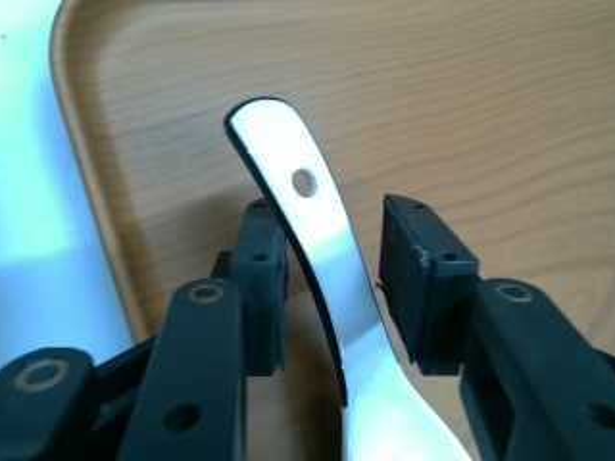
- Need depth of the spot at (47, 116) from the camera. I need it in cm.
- Roughly 10.0 centimeters.
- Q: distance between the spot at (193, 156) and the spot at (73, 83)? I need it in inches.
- Roughly 1.2 inches.
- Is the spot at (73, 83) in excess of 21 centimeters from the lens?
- No.
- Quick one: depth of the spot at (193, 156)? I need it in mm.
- Roughly 109 millimeters.
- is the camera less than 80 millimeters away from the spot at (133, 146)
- No.
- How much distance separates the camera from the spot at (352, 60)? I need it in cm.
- Roughly 13.8 centimeters.
